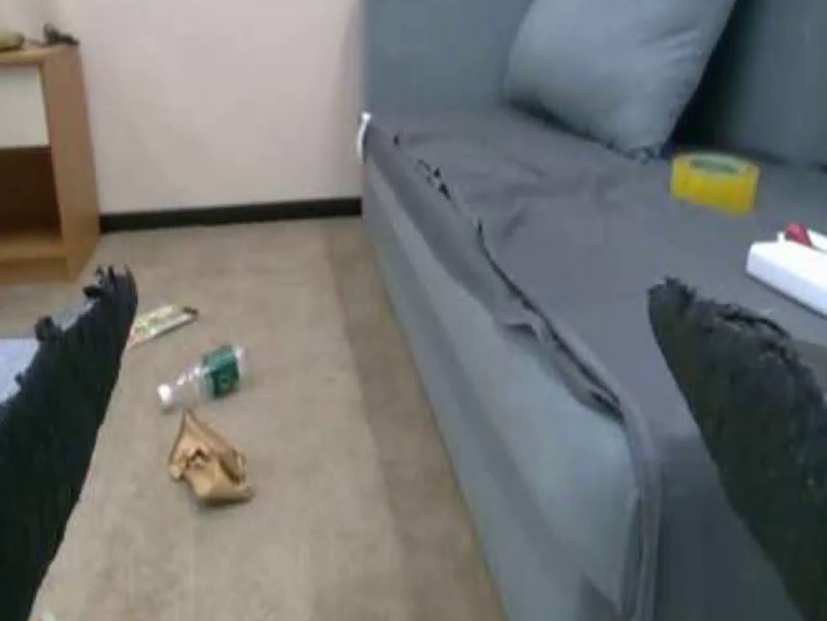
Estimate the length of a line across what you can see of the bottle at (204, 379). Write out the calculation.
True span ~ 17.2 cm
Endpoints: (159, 400), (247, 360)
Span in the image = sqrt((247 - 159)**2 + (400 - 360)**2) = 97 px
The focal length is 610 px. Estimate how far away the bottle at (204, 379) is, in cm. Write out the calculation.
Depth = focal length * true span / span in the image = 610 * 17.2 / 97 = 108.2 cm
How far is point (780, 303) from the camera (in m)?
0.666
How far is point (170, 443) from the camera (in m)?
1.051
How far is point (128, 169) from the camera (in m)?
1.858
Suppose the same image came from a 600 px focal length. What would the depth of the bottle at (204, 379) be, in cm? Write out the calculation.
Depth = focal length * true span / span in the image = 600 * 17.2 / 97 = 106.4 cm
